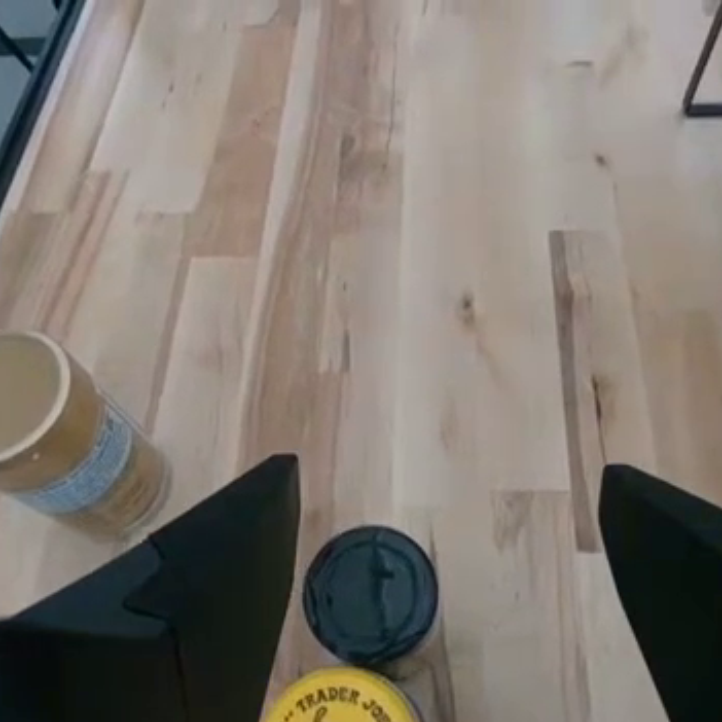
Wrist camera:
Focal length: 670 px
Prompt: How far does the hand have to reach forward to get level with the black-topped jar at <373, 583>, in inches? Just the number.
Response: 3.3

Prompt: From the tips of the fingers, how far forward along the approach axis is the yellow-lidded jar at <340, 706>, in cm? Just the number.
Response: 5.4

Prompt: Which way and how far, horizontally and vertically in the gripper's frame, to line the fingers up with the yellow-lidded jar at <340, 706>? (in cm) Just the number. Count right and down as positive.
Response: [-2.6, 10.6]

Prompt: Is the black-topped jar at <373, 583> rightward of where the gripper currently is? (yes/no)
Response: no

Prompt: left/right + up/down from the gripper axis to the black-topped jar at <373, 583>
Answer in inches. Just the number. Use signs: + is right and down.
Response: [-0.7, 3.3]

